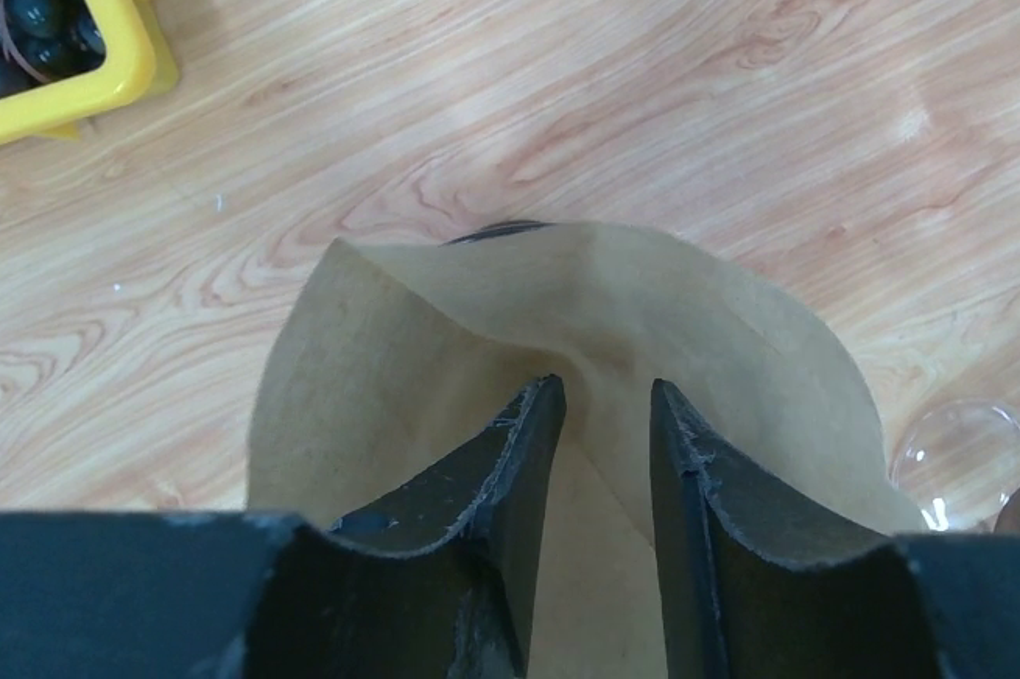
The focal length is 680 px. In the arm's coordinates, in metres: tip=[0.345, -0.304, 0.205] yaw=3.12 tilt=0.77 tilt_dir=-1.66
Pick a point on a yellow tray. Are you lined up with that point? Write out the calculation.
Yellow tray: pixel (137, 72)
Going straight down, the gripper lands at: (573, 299)
Error right in the picture ≈ -0.166 m
Error up in the picture ≈ 0.091 m
Picture right, in the arm's axes = (cos(yaw), sin(yaw)) = (cos(3.12), sin(3.12)) = (-1.000, 0.022)
Picture up, in the arm's axes = (-sin(yaw), cos(yaw)) = (-0.022, -1.000)
Move = error right × picture right + error up × picture up = -0.166 × (-1.000, 0.022) + 0.091 × (-0.022, -1.000) = (0.164, -0.095) m
New position = tip + move = (0.345, -0.304) + (0.164, -0.095) = (0.509, -0.399) m
Distance to move = √(0.164² + (-0.095)²) = 0.190 m
Lined up (within 0.02 m)? 0.190 ≥ 0.02, so no
